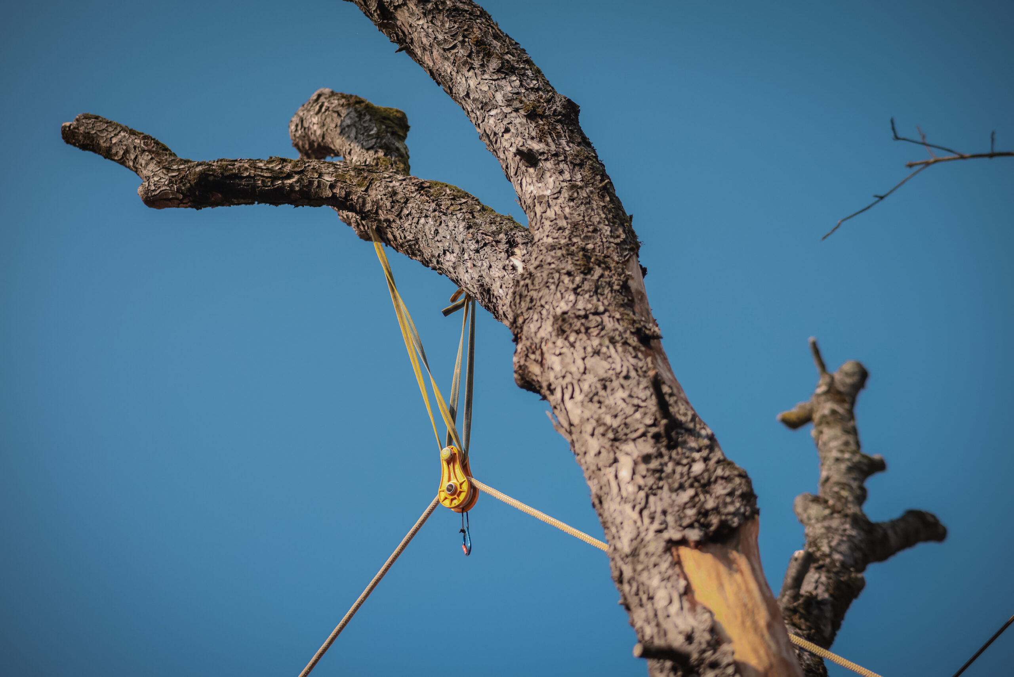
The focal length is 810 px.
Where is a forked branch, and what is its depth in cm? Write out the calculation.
Location: (338, 187)
Opposite edges: (70, 122), (528, 240)
Size in the image = sqrt((528 - 70)^2 + (240 - 122)^2) = 473 px
Actual size: about 104.9 cm
Distance = focal length * actual size / size in the image = 810 * 104.9 / 473 = 179.6 cm
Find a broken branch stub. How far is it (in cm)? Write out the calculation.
Location: (351, 131)
Opposite edges: (292, 117), (408, 147)
Size in the image = sqrt((408 - 292)^2 + (147 - 117)^2) = 120 px
Actual size: about 31.8 cm
Distance = focal length * actual size / size in the image = 810 * 31.8 / 120 = 214.7 cm
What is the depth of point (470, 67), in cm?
162.2
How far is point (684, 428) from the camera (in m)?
1.218
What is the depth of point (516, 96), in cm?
157.8
